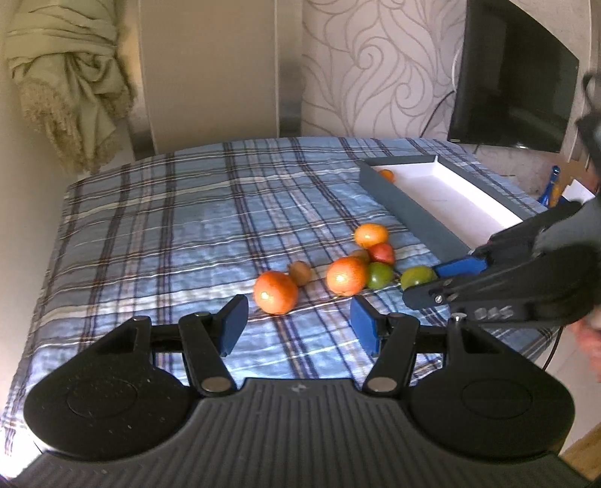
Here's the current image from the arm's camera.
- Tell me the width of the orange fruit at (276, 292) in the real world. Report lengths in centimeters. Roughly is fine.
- Somewhere near 4 centimeters.
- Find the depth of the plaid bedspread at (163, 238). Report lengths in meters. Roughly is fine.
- The camera is 0.33 meters from the plaid bedspread at (163, 238).
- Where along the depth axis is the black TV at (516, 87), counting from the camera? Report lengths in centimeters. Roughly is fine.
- I'd say 65 centimeters.
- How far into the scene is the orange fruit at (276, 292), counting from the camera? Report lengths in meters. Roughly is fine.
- Depth: 0.23 meters.
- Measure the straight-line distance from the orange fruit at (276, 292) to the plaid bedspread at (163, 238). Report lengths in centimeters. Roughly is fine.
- The distance is about 19 centimeters.
